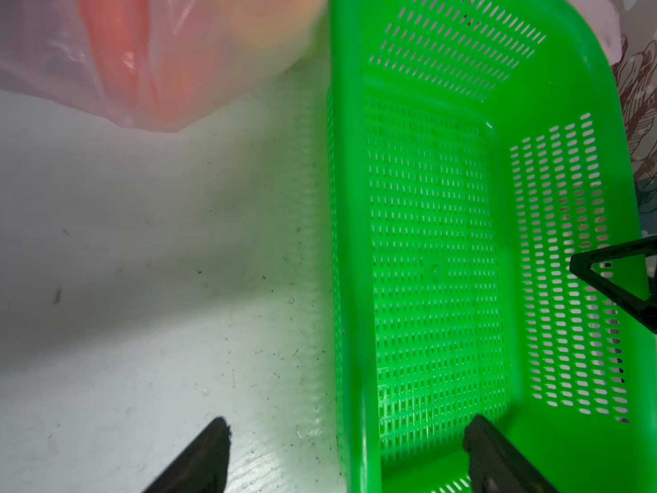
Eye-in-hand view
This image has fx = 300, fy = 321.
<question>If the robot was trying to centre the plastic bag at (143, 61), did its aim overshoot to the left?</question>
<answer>no</answer>
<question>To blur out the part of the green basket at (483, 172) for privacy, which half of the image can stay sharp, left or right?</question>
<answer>left</answer>
